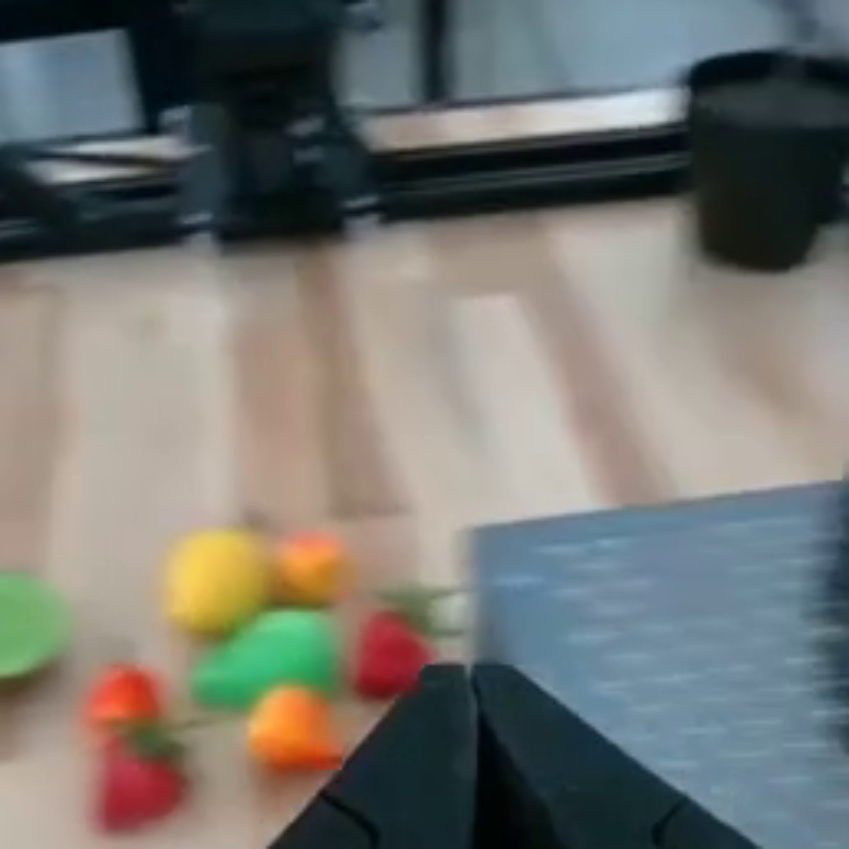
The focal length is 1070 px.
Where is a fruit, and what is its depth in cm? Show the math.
Position in the image: (278, 653)
Edge pixels: (195, 673), (337, 644)
Apparent size = sqrt((337 - 195)^2 + (673 - 644)^2) = 145 px
Physical size ≈ 5.8 cm
Distance from the camera = focal length * physical size / apparent size = 1070 * 5.8 / 145 = 42.8 cm
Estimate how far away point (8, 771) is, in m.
0.410
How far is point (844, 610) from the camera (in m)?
0.257
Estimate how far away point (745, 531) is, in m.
0.294
